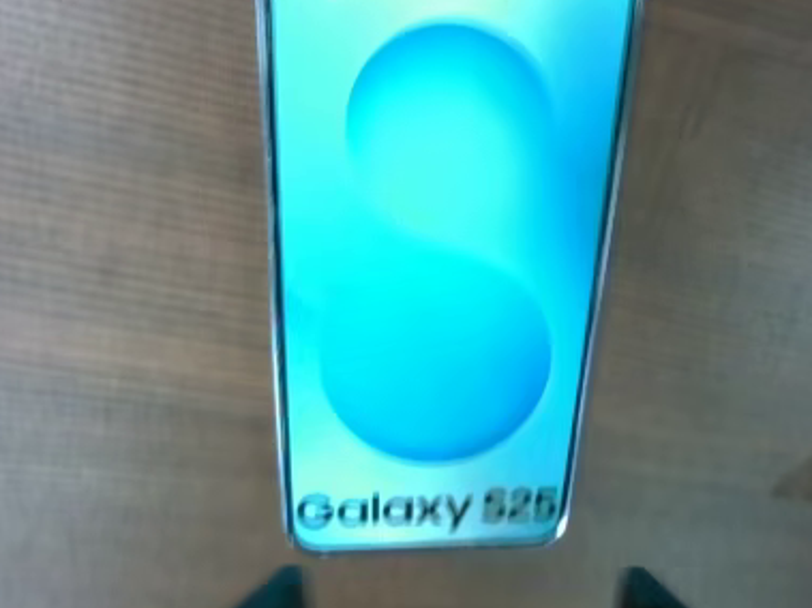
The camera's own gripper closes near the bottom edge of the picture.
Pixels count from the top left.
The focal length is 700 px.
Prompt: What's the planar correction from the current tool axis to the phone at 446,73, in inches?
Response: Move 0.2in to the left and 2.5in up.

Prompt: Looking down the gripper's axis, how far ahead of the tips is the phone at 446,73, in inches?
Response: About 2.7in along the axis.

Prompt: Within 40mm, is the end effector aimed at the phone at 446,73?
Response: No

